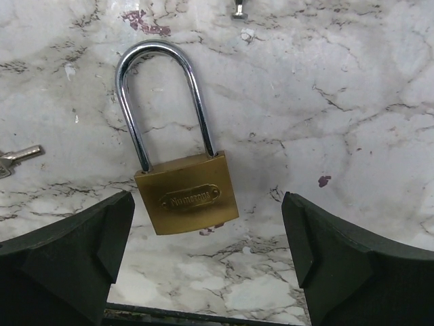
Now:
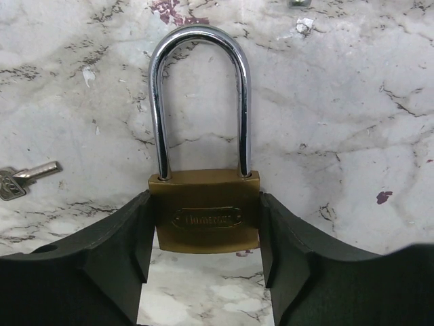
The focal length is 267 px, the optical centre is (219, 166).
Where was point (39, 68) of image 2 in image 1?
[27, 64]
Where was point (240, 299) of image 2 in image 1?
[204, 277]
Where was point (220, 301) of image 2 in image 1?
[187, 279]
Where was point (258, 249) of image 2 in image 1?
[219, 228]
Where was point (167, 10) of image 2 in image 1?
[136, 19]
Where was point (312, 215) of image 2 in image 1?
[264, 197]
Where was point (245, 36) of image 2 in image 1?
[200, 41]
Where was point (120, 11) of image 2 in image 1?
[97, 18]
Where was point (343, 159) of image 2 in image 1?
[287, 146]
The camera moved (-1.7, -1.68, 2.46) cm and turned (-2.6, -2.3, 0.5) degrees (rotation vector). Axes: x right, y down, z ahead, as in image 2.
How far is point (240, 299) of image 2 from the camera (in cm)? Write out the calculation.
In image 1: (204, 277)
Lens distortion: small
With the camera's turn undone = (204, 277) rotated by (2.6, 2.3, -0.5) degrees = (216, 263)
Parallax in y = 263 − 299 = -36 px
Pixels from centre = 263 − 166 = 97 px
Depth = (focal length × move down − pixels from centre × move ahead) ÷ parallax = (267 × (-1.68) − 97 × 2.46) ÷ (-36) = (-448.56 − 238.62) ÷ (-36) = -687.18 ÷ (-36) = 19.1 cm
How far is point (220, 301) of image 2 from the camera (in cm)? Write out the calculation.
In image 1: (187, 279)
Lens distortion: small
With the camera's turn undone = (187, 279) rotated by (2.6, 2.3, -0.5) degrees = (199, 265)
Parallax in y = 265 − 301 = -36 px
Pixels from centre = 265 − 166 = 99 px
Depth = (focal length × move down − pixels from centre × move ahead) ÷ parallax = (267 × (-1.68) − 99 × 2.46) ÷ (-36) = (-448.56 − 243.54) ÷ (-36) = -692.1 ÷ (-36) = 19.2 cm
